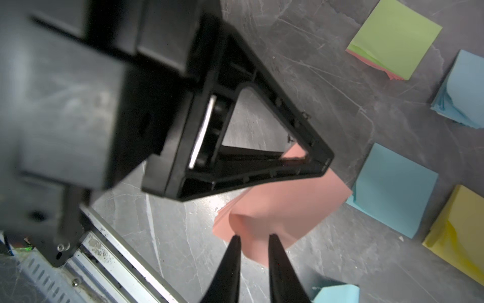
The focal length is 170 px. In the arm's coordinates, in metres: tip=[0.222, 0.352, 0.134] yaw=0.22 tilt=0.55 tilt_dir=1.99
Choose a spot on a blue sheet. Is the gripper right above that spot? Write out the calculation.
Blue sheet: at (394, 184)
Going straight down, the gripper lands at: (261, 197)
Gap right in the image ≈ 0.153 m
Gap up in the image ≈ 0.018 m
Image right, in the arm's axes = (cos(yaw), sin(yaw)) = (cos(0.22), sin(0.22)) = (0.976, 0.218)
Image up, in the arm's axes = (-sin(yaw), cos(yaw)) = (-0.218, 0.976)
Move = gap right * image right + gap up * image up = 0.153 * (0.976, 0.218) + 0.018 * (-0.218, 0.976) = (0.145, 0.051) m
Target = tip + move = (0.222, 0.352) + (0.145, 0.051) = (0.367, 0.403) m
Length of the move = sqrt(0.145^2 + 0.051^2) = 0.154 m
Lined up (within 0.02 m)? 0.154 >= 0.02, so no
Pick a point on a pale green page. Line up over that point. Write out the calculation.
Pale green page: at (395, 37)
Going straight down, the gripper lands at: (261, 197)
Gap right in the image ≈ 0.157 m
Gap up in the image ≈ 0.178 m
Image right, in the arm's axes = (cos(yaw), sin(yaw)) = (cos(0.22), sin(0.22)) = (0.976, 0.218)
Image up, in the arm's axes = (-sin(yaw), cos(yaw)) = (-0.218, 0.976)
Move = gap right * image right + gap up * image up = 0.157 * (0.976, 0.218) + 0.178 * (-0.218, 0.976) = (0.114, 0.208) m
Target = tip + move = (0.222, 0.352) + (0.114, 0.208) = (0.336, 0.560) m
Length of the move = sqrt(0.114^2 + 0.208^2) = 0.237 m
Lined up already (within 0.02 m)? 0.237 >= 0.02, so no
